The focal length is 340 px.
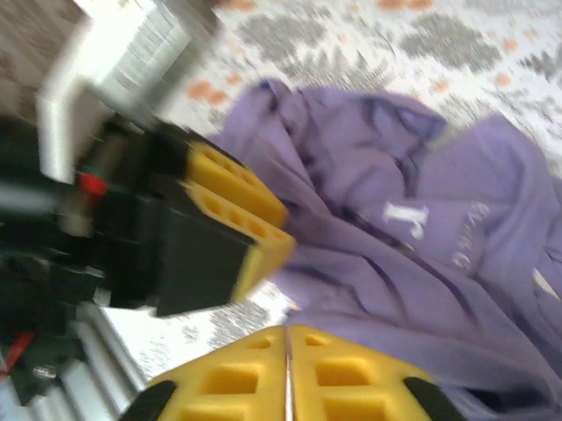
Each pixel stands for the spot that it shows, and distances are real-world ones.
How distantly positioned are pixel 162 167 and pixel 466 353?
0.589 feet

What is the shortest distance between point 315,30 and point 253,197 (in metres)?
0.413

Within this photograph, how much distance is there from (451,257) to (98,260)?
0.733 feet

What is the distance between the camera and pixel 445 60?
406 millimetres

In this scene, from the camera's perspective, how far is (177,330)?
323 millimetres

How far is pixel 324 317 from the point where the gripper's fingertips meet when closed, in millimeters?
110

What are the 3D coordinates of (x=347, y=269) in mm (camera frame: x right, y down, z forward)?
(44, 41, 236)

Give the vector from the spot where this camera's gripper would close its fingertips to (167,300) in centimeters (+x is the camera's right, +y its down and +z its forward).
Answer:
(-5.1, 0.3, 5.2)

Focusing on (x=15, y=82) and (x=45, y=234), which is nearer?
(x=45, y=234)

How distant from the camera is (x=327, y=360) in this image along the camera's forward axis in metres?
0.071

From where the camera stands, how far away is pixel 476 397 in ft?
0.578

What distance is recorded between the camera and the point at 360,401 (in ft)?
0.191

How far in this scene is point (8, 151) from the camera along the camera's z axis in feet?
0.403

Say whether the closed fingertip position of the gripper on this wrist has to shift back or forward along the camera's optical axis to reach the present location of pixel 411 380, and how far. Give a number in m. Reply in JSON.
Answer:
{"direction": "back", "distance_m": 0.031}

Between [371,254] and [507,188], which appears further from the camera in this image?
[507,188]

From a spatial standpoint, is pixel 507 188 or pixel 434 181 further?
pixel 434 181

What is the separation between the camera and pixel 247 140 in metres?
0.301

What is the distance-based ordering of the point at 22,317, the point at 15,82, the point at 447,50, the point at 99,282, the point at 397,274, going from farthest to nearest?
the point at 15,82 → the point at 447,50 → the point at 22,317 → the point at 397,274 → the point at 99,282

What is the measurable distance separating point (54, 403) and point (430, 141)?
44.2 cm

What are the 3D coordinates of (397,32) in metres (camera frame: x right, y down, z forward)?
(0.151, -0.236, 0.451)

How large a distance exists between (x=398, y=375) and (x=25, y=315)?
0.410 meters

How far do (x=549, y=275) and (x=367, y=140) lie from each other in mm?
178

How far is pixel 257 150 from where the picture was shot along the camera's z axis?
286 mm

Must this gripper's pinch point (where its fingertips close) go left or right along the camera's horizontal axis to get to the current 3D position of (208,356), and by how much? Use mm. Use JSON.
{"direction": "left", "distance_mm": 17}

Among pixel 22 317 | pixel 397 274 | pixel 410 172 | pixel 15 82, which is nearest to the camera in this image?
pixel 397 274

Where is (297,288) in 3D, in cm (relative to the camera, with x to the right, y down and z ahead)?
(1.0, 5.6, 24.8)

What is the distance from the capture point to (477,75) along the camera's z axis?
15.06 inches
